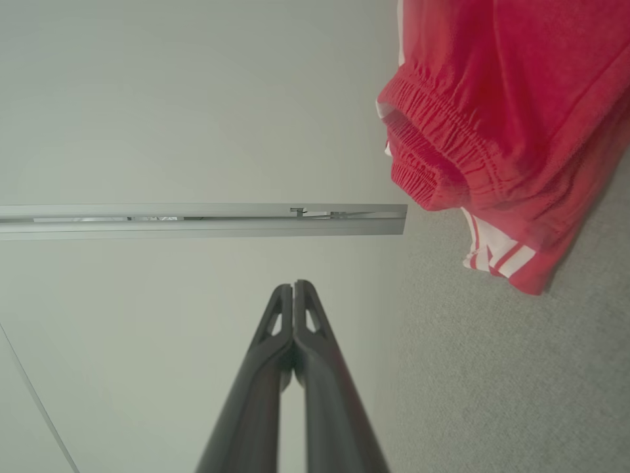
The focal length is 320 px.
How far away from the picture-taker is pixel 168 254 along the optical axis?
28.38 inches

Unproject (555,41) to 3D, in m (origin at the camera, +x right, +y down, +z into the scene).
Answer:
(0.111, -0.090, 0.160)

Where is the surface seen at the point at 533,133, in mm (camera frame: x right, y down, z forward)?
(112, -53, 177)

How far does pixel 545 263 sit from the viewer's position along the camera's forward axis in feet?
0.636

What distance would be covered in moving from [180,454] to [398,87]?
1135mm

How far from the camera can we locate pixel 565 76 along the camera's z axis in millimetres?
161

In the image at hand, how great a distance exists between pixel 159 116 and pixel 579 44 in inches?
25.52

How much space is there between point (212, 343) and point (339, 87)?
2.159 feet

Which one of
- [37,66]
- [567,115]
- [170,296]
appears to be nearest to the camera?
[567,115]

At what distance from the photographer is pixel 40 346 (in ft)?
2.533

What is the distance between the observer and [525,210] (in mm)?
195

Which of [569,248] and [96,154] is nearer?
[569,248]

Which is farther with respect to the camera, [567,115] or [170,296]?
[170,296]

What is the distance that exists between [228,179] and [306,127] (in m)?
0.190

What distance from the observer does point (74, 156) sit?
2.069 ft

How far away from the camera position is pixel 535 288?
0.195 meters

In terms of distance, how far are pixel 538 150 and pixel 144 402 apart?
1.038 meters

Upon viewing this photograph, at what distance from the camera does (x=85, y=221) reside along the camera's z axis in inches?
26.58

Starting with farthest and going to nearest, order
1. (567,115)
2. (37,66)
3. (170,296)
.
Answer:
(170,296)
(37,66)
(567,115)

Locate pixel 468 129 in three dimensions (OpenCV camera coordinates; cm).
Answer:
(8.3, -5.8, 18.6)

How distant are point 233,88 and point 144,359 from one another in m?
0.702

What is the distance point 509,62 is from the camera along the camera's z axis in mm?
179

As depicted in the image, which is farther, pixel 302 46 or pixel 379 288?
pixel 379 288
